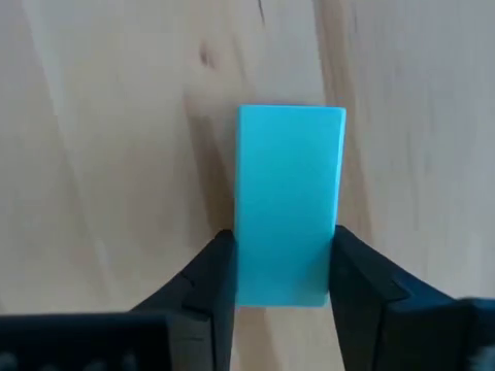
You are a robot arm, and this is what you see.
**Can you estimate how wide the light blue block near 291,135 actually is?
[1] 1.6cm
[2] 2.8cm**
[2]

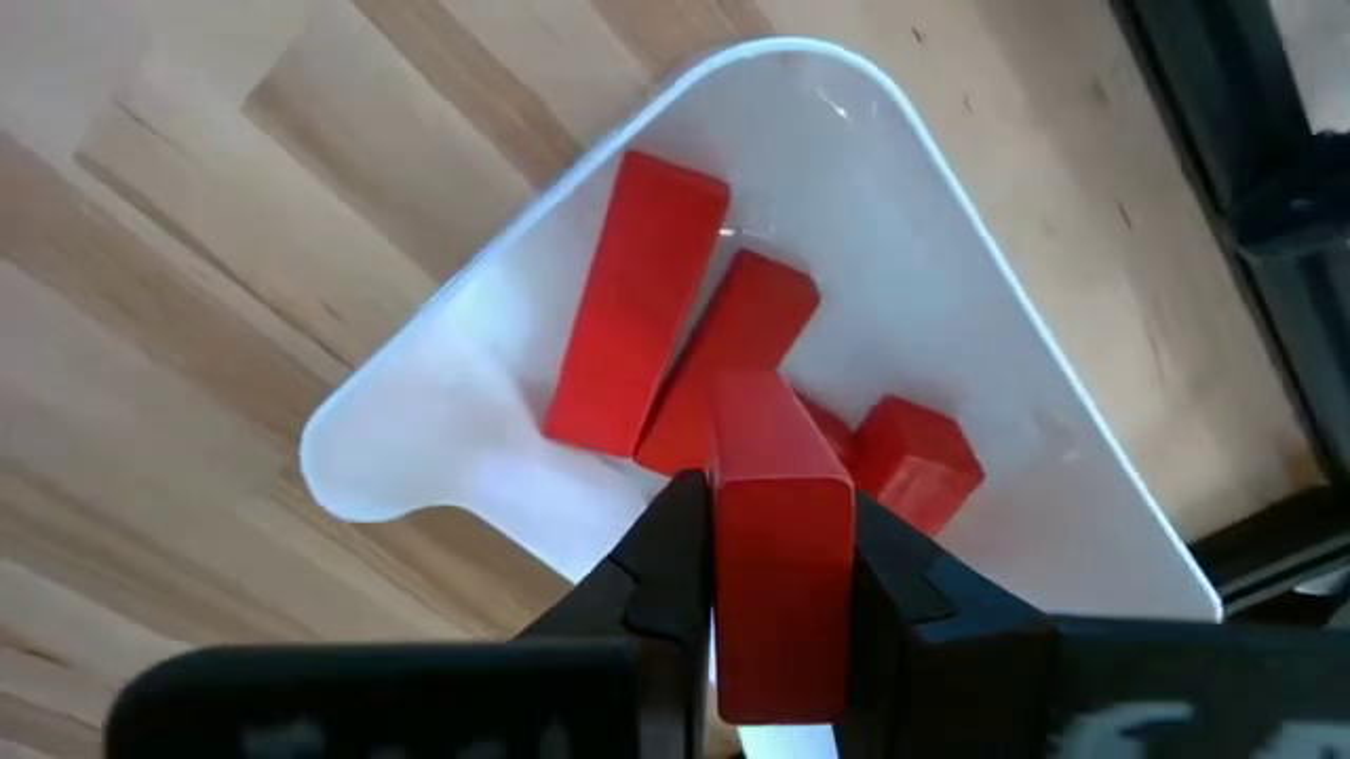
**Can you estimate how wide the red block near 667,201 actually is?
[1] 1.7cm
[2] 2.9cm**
[2]

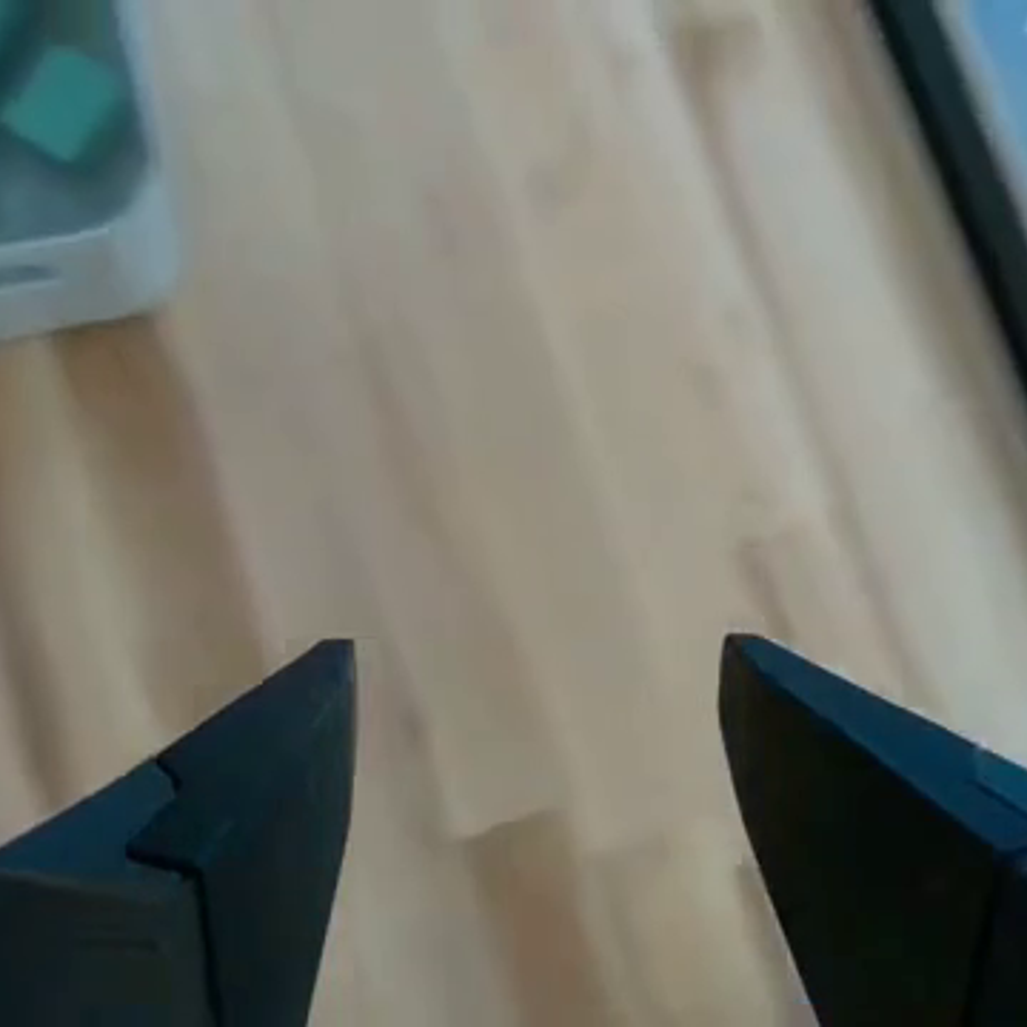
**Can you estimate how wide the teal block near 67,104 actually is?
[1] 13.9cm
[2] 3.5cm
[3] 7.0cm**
[2]

